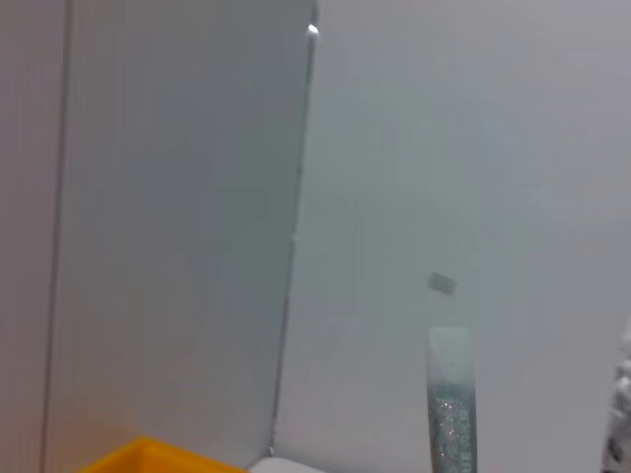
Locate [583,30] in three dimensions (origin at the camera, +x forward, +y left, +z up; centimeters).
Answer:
(67.4, -30.5, 23.3)

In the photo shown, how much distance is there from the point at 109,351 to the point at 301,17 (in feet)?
1.47

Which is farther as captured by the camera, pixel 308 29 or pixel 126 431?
pixel 308 29

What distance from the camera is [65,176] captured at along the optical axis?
41.3 cm

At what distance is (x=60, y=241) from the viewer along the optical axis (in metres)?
0.42

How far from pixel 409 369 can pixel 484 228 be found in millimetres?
200

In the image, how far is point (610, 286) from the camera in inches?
26.86

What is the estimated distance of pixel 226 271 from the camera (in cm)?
63.4

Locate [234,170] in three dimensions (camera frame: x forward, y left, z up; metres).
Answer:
(0.619, 0.077, 0.071)

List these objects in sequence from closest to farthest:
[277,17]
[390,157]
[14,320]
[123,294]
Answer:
1. [14,320]
2. [123,294]
3. [277,17]
4. [390,157]

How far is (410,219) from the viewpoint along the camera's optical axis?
0.75 metres

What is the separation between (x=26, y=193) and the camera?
386mm

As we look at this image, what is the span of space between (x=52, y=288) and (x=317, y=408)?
18.51 inches

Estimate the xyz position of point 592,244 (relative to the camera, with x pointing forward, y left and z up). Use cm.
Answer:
(68.5, -32.0, -0.6)

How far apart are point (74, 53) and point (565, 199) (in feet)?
1.76

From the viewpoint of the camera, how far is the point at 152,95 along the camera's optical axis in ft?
1.59

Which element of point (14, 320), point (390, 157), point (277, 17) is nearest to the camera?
point (14, 320)

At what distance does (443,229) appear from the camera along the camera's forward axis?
2.413ft

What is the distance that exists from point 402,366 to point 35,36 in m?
0.56

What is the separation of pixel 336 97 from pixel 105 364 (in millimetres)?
448

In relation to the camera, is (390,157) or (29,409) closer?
(29,409)

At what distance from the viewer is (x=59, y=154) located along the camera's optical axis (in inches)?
15.98

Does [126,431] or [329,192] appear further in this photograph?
[329,192]
